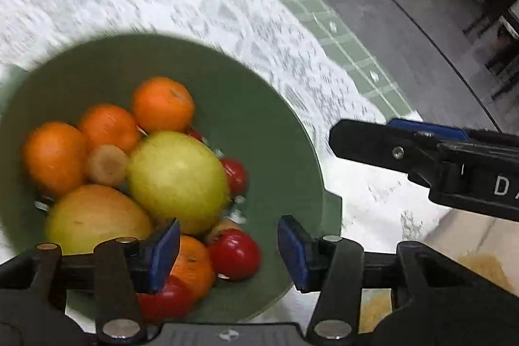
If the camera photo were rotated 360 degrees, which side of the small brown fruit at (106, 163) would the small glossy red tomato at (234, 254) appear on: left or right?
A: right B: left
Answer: A
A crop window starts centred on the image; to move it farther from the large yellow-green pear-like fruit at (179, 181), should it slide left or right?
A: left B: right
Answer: B
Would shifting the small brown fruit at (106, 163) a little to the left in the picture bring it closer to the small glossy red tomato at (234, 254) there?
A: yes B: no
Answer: B
